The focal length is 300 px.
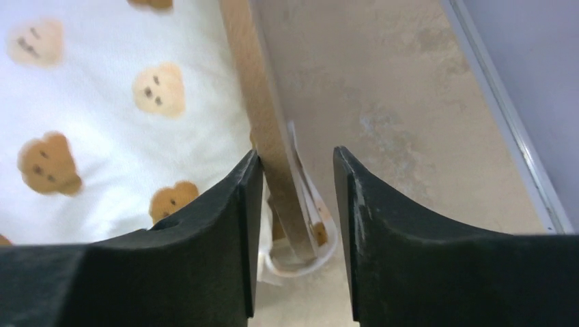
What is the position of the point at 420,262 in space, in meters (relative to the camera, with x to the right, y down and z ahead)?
(0.021, 0.016, 0.049)

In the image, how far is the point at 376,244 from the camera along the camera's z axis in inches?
2.78

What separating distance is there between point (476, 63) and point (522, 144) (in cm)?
13.2

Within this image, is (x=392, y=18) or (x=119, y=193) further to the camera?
(x=392, y=18)

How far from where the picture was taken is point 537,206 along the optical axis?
345 millimetres

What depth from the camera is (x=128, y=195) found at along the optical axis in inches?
6.89

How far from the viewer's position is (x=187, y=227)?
0.218 feet

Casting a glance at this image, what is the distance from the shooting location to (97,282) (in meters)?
0.04

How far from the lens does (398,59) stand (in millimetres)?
422

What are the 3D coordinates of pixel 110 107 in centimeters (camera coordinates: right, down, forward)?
(-11.3, -3.7, 18.0)

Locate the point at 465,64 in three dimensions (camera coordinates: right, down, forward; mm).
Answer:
(238, -145, 411)

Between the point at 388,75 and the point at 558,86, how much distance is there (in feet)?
0.62

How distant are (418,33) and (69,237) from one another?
0.48 m

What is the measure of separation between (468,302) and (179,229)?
5.6cm

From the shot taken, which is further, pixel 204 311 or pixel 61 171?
pixel 61 171

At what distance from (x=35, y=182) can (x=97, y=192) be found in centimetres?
3.5

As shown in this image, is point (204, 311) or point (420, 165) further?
point (420, 165)

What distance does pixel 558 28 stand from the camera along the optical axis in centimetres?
31.4

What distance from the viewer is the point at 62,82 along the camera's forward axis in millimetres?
181

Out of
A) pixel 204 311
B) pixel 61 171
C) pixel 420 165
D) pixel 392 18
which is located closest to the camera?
pixel 204 311

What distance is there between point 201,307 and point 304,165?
312 mm

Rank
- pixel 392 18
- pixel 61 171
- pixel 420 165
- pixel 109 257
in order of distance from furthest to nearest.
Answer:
pixel 392 18, pixel 420 165, pixel 61 171, pixel 109 257

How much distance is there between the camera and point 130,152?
0.18 m
